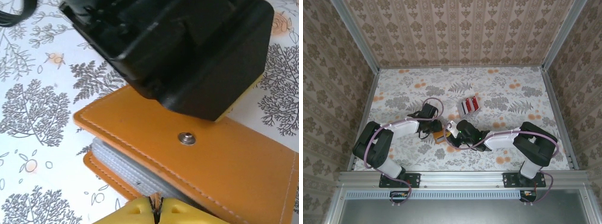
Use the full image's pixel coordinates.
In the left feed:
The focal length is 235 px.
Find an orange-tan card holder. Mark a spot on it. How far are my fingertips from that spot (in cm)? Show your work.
Where the fingertips would meet: at (156, 211), depth: about 9.3 cm
Orange-tan card holder: at (212, 158), depth: about 11.1 cm
Ahead = object depth - fingertip depth = 11.1 - 9.3 = 1.8 cm
Right of the fingertips: about 2.7 cm
Down from the fingertips: about -1.8 cm
Total distance = sqrt(ahead^2 + right^2 + down^2) = sqrt(1.8^2 + 2.7^2 + (-1.8)^2) = 3.7 cm
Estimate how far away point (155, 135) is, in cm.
11.5
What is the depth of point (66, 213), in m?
0.15
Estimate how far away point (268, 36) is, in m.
0.10
